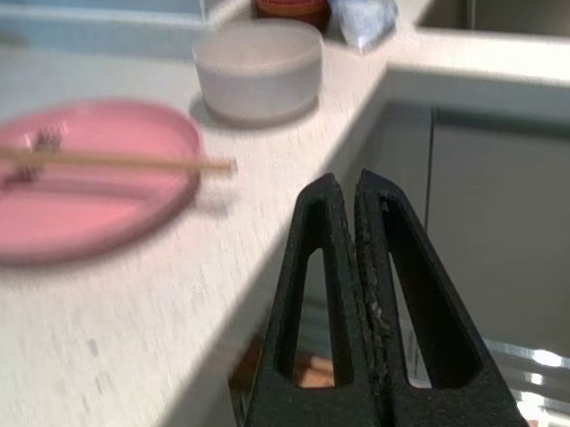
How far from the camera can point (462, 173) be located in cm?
67.9

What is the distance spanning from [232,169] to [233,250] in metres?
0.063

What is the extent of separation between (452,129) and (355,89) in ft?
0.415

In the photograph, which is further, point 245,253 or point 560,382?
point 560,382

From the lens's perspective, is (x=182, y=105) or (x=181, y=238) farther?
(x=182, y=105)

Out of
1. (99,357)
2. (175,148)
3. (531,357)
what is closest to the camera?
(99,357)

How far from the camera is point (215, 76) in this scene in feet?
1.737

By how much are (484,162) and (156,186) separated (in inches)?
14.19

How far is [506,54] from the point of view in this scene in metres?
0.623

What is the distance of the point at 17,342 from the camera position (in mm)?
364

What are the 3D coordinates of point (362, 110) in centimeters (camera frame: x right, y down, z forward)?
(6.7, -9.1, 56.6)

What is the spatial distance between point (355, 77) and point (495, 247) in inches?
10.51

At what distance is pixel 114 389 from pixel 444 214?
0.479 meters

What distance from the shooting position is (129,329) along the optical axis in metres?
0.367

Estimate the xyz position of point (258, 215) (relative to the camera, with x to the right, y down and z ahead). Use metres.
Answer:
(-0.019, 0.002, 0.448)

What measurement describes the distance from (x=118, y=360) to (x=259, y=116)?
0.872 feet

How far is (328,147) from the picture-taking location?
0.514 meters

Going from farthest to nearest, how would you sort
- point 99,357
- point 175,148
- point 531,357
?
point 531,357 > point 175,148 > point 99,357

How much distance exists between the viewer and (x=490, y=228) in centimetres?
71.0

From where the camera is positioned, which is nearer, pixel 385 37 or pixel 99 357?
pixel 99 357

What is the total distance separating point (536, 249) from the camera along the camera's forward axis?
2.319 feet

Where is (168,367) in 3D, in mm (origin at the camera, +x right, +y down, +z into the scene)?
(-64, 83, 343)

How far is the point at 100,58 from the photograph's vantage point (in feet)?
2.333
